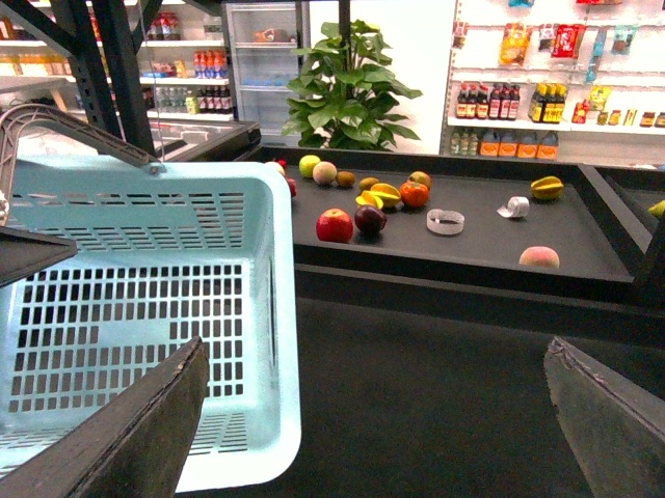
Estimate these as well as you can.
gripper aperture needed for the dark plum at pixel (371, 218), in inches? 3.4 in
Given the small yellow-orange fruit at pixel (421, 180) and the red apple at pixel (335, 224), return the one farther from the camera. the small yellow-orange fruit
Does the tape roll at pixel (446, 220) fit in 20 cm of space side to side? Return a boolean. true
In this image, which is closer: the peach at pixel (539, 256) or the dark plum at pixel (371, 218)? the peach
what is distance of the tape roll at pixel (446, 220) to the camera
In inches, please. 45.0 in
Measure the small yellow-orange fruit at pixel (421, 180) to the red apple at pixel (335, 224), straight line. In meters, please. 0.402 m
